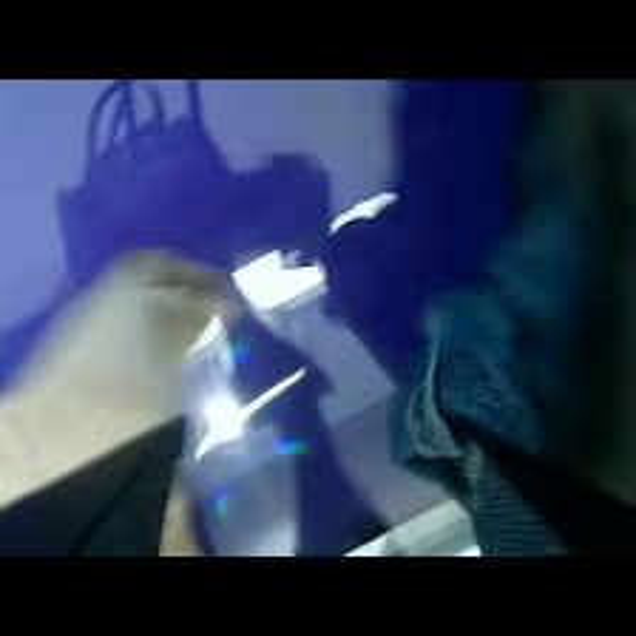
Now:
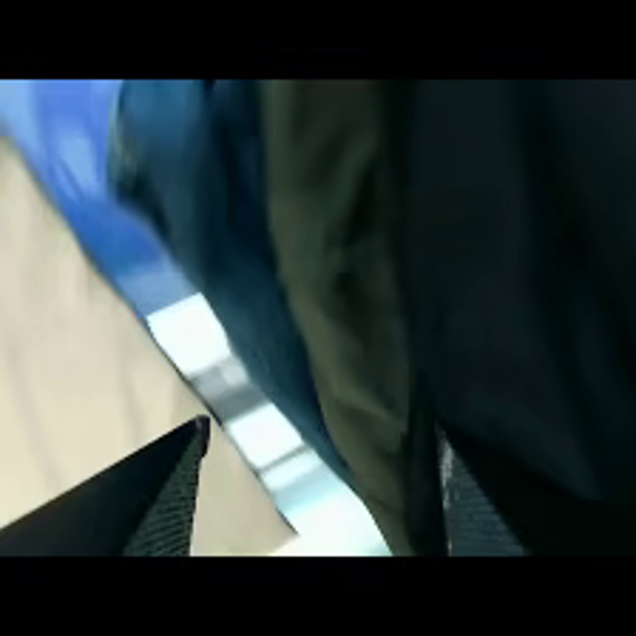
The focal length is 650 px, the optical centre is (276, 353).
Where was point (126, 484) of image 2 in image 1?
on the gripper
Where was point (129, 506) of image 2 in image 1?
on the gripper
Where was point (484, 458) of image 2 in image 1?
on the gripper
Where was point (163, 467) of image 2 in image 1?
on the gripper
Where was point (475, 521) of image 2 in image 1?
on the gripper
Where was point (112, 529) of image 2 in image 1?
on the gripper
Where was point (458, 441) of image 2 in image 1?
on the gripper
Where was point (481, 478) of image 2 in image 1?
on the gripper
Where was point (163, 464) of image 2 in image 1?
on the gripper
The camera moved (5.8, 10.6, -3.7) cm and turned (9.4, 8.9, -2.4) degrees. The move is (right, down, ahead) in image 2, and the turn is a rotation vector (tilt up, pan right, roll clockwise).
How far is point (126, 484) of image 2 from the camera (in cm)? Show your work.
Same point in image 1: it moves with the camera, so can't triangulate
Depth by eye ≈ 13.0 cm
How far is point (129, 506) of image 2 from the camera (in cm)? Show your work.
Same point in image 1: it moves with the camera, so can't triangulate
Depth by eye ≈ 12.1 cm
